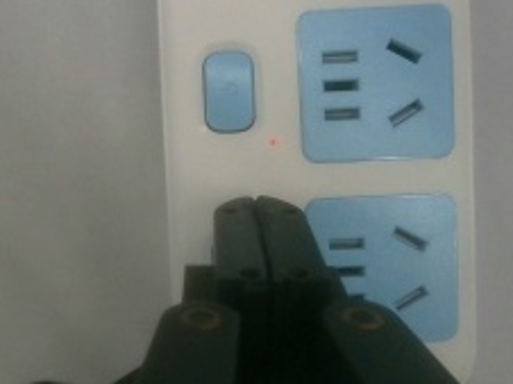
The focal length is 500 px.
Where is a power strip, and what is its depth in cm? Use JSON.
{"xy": [316, 39], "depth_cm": 11.1}
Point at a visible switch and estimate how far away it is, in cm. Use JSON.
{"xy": [230, 64], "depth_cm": 11.2}
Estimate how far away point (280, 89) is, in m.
0.112
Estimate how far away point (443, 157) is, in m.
0.111
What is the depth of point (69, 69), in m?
0.142
